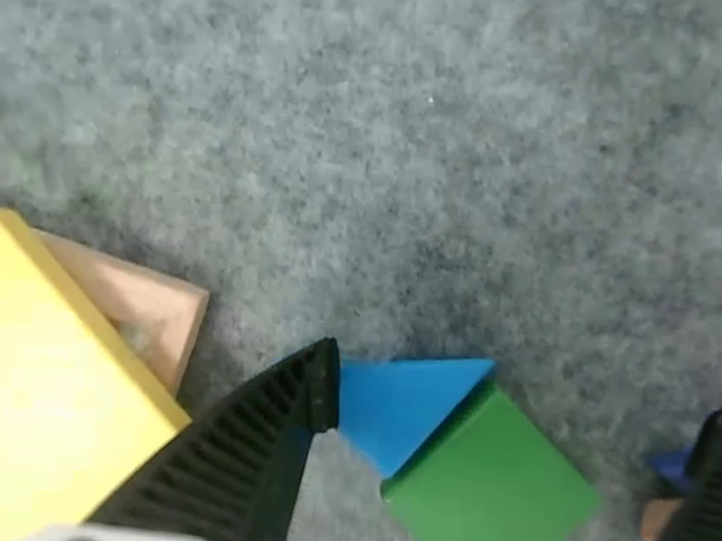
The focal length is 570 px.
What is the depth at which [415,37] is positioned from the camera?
0.400ft

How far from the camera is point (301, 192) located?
12.5 cm

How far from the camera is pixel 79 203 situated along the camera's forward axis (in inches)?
4.89

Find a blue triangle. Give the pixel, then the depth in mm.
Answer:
(402, 395), 125 mm

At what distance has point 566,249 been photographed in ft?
0.422

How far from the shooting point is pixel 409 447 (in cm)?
12.5

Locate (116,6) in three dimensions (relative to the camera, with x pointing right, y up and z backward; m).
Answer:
(-0.051, 0.054, -0.119)

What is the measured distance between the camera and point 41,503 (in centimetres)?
12.5

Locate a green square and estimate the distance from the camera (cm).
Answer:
(492, 490), 12.6 cm

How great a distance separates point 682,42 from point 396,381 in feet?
0.317

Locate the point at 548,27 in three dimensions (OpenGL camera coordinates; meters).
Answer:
(0.040, 0.052, -0.122)

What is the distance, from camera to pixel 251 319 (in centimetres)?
12.9

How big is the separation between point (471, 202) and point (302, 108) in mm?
42

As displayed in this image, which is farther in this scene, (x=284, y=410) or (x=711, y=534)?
(x=284, y=410)

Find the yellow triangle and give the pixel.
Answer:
(39, 395)

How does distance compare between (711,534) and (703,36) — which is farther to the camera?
(703,36)

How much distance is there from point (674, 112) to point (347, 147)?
73 mm

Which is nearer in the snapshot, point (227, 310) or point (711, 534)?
point (711, 534)

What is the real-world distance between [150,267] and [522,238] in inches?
3.26

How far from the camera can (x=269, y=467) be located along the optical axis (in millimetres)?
90
